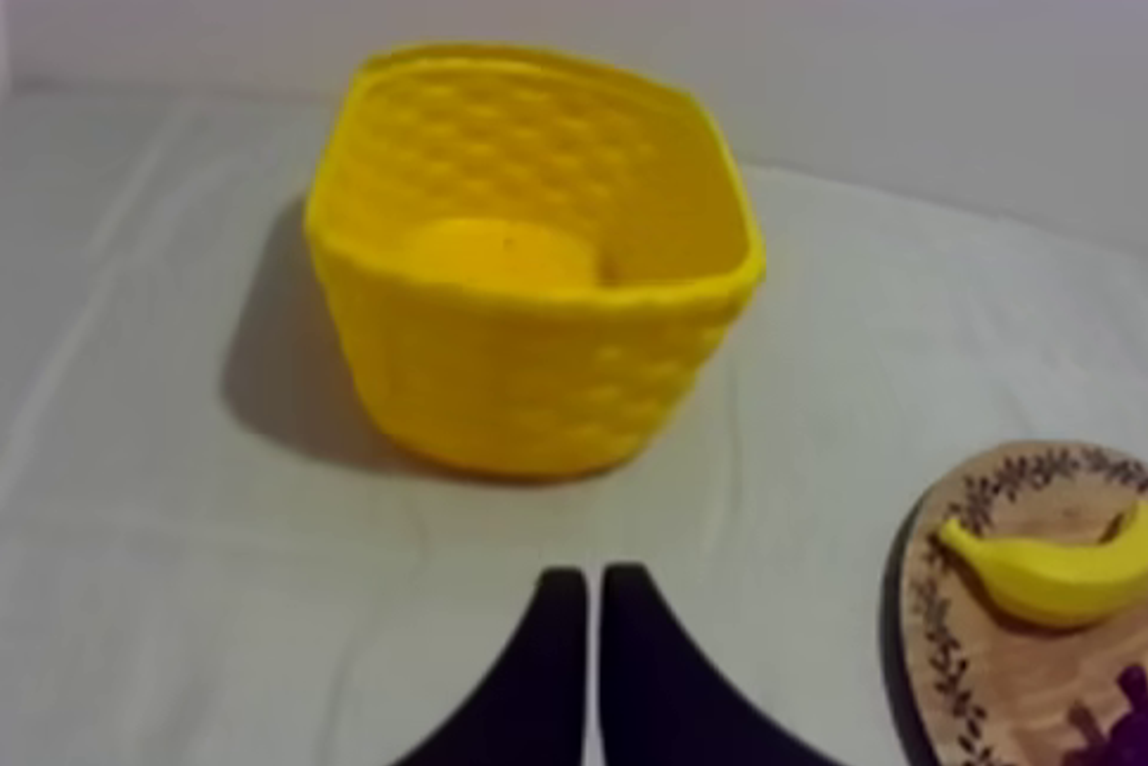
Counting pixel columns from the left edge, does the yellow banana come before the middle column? no
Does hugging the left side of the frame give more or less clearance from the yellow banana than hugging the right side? more
